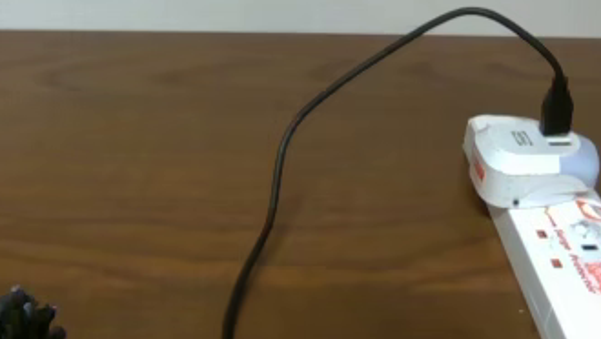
Query: Between the surface at (190, 328) and the surface at (203, 108), which is further from where the shot was taken?
Options: the surface at (203, 108) | the surface at (190, 328)
Result: the surface at (203, 108)
Query: Between the surface at (226, 177) and the surface at (556, 13), which is further from where the shot was taken?
Options: the surface at (226, 177) | the surface at (556, 13)
Result: the surface at (556, 13)
Query: Between the surface at (139, 184) and the surface at (119, 308), which is further from where the shot was taken?
Options: the surface at (119, 308) | the surface at (139, 184)
Result: the surface at (139, 184)
Query: Say how far the surface at (556, 13) is from the surface at (203, 108).
Options: 14.9 in | 21.0 in
Result: 14.9 in
Query: What's the depth to the surface at (177, 139)?
Options: 17.5 in | 38.3 in
Result: 17.5 in
